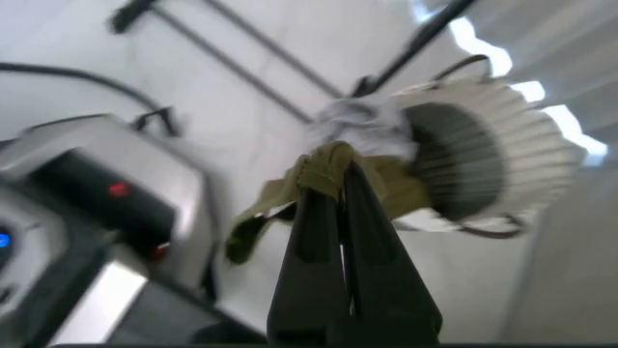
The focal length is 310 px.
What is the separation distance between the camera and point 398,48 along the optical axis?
1.193 meters

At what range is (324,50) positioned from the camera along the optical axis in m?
1.115

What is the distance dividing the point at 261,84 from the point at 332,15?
39.5cm

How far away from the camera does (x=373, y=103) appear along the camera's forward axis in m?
0.552

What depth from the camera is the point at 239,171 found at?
3.183 ft

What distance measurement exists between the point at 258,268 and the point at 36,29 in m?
0.936

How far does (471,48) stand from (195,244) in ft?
4.180

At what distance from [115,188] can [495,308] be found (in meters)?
1.242

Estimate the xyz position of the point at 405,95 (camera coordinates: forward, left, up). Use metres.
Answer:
(0.629, -0.198, 0.162)

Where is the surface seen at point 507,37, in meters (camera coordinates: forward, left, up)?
(1.180, -0.766, 0.530)

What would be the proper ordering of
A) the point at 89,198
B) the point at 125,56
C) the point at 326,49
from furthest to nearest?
the point at 326,49, the point at 125,56, the point at 89,198

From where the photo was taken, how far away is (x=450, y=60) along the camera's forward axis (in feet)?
4.078

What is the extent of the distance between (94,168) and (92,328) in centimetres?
37.9

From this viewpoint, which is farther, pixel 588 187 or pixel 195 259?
pixel 588 187

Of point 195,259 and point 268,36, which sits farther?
point 268,36

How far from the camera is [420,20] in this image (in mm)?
1237

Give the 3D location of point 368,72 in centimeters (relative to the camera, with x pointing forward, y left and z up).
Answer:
(114.5, -22.6, 38.0)

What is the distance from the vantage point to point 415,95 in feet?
2.150

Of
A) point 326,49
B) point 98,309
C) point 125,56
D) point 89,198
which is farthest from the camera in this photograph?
point 326,49

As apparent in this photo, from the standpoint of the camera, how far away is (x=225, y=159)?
37.99 inches

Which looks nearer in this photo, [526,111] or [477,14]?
[526,111]

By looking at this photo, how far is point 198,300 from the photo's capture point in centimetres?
40.9

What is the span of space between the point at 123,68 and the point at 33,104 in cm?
25.2
